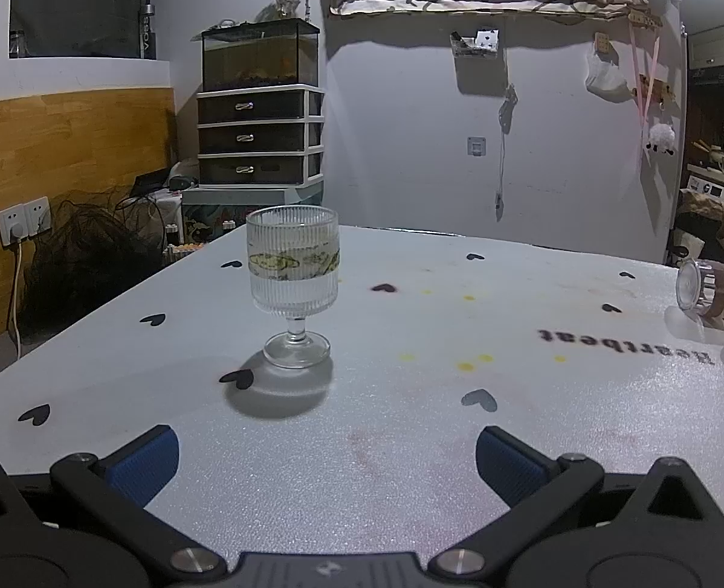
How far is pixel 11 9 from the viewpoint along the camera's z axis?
0.67m

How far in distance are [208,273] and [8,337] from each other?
637mm

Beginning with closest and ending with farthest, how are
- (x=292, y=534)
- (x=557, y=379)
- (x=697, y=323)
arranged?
1. (x=292, y=534)
2. (x=557, y=379)
3. (x=697, y=323)

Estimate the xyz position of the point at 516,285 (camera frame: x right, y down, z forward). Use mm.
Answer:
(193, -12, 542)

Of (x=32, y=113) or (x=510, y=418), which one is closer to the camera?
(x=510, y=418)

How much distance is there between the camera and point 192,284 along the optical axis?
52.0 centimetres

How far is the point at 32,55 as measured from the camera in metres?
0.79

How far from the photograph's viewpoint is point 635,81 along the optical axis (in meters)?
1.00

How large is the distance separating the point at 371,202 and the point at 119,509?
1314mm

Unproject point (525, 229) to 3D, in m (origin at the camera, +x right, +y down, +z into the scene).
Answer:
(0.479, -0.193, 1.252)

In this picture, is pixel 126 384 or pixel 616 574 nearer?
pixel 616 574

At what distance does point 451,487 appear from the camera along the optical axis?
9.43 inches

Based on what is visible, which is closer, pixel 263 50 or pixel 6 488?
pixel 6 488

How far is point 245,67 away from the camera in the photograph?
110.1cm

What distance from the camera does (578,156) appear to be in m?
1.14

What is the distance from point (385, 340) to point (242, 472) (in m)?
0.19

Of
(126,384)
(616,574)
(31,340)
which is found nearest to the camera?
(616,574)

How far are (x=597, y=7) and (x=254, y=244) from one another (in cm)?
122.2

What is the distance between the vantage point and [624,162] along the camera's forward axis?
3.620 ft

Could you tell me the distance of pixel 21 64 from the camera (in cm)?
72.9

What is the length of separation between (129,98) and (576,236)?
1385mm

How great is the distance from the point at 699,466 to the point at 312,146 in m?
1.15

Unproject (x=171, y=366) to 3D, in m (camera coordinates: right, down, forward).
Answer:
(-0.158, 0.059, 0.349)
